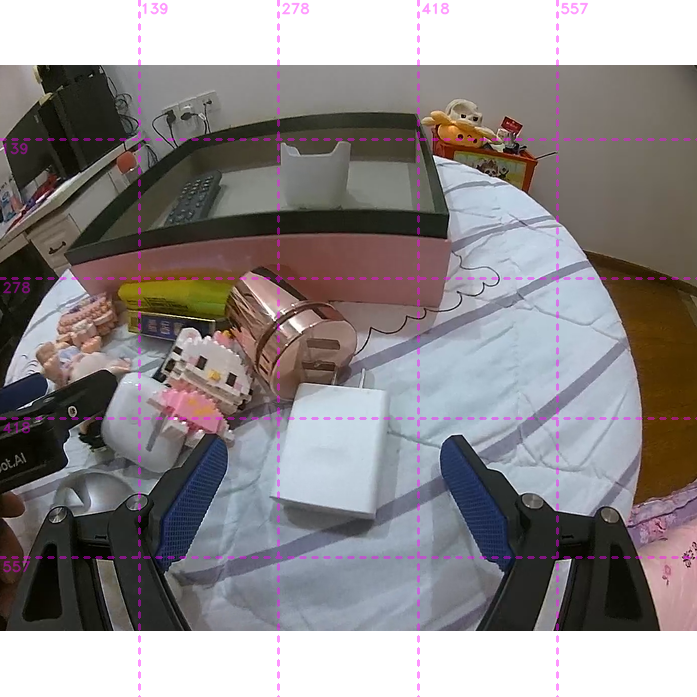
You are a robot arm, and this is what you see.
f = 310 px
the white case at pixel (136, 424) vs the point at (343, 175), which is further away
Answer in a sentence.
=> Of the white case at pixel (136, 424) and the point at (343, 175), the more distant from the viewpoint is the point at (343, 175).
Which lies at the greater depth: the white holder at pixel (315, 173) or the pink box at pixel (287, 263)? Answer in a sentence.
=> In terms of distance to the camera, between the white holder at pixel (315, 173) and the pink box at pixel (287, 263) the larger belongs to the white holder.
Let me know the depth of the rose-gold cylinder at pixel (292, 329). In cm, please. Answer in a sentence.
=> The estimated depth of the rose-gold cylinder at pixel (292, 329) from the camera is 12.0 centimeters.
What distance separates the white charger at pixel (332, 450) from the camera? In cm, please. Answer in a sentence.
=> The distance between the lens and the white charger at pixel (332, 450) is 10.9 centimeters.
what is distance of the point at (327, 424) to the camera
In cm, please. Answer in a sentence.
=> By my estimate, the point at (327, 424) is 11.5 centimeters from the camera.
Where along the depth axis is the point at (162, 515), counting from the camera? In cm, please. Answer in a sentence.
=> The point at (162, 515) sits 6.2 centimeters from the camera.
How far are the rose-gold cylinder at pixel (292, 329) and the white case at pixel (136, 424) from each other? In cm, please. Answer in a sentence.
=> The estimated distance from the white case at pixel (136, 424) to the rose-gold cylinder at pixel (292, 329) is 8.7 centimeters.
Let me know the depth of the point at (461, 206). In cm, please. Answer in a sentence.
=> The camera sees the point at (461, 206) at a depth of 23.4 centimeters.
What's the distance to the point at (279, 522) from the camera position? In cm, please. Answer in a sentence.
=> Relative to the camera, the point at (279, 522) sits at a depth of 11.0 centimeters.
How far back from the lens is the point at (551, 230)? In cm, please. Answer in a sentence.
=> In camera coordinates, the point at (551, 230) has a depth of 21.6 centimeters.
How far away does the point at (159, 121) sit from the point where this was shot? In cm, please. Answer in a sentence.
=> In camera coordinates, the point at (159, 121) has a depth of 81.9 centimeters.
